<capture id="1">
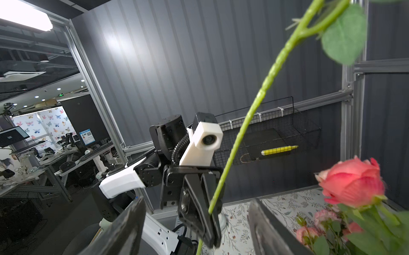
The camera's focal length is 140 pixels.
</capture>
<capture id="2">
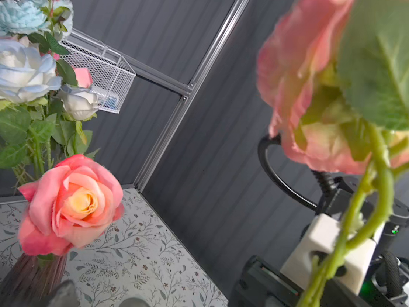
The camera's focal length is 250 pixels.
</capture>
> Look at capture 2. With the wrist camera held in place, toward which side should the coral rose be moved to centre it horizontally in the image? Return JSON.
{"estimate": "right"}
